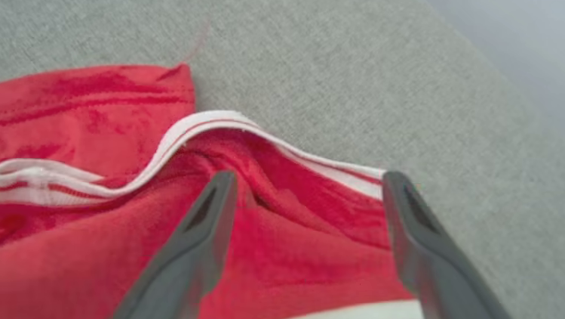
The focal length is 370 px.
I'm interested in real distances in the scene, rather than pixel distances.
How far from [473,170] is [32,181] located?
194 mm

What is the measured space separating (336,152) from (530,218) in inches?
4.23

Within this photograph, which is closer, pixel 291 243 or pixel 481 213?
pixel 291 243

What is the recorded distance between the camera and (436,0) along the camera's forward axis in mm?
397

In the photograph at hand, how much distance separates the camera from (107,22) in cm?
18.7

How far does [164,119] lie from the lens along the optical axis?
0.530 ft

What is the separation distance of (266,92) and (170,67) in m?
0.05

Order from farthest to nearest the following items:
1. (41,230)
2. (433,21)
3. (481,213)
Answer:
(433,21)
(481,213)
(41,230)

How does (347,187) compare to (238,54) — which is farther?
(238,54)

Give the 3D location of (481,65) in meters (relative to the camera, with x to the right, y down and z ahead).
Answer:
(0.121, -0.057, 0.215)

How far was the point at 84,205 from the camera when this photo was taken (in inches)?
5.41

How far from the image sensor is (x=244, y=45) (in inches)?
7.55

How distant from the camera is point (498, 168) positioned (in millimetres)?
188

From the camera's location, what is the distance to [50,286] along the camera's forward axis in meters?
0.12

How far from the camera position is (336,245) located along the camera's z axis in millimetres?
149

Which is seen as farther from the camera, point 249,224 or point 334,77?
point 334,77

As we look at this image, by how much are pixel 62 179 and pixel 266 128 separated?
85 mm

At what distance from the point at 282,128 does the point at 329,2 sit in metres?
0.09

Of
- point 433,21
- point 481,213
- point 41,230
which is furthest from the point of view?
point 433,21

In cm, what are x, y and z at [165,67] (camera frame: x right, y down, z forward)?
(-5.6, -4.5, 18.2)

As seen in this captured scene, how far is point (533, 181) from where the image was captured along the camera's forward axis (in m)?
0.19

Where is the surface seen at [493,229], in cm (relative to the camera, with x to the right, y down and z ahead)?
(10.4, 3.4, 17.5)

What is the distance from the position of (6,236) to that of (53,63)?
0.08 metres
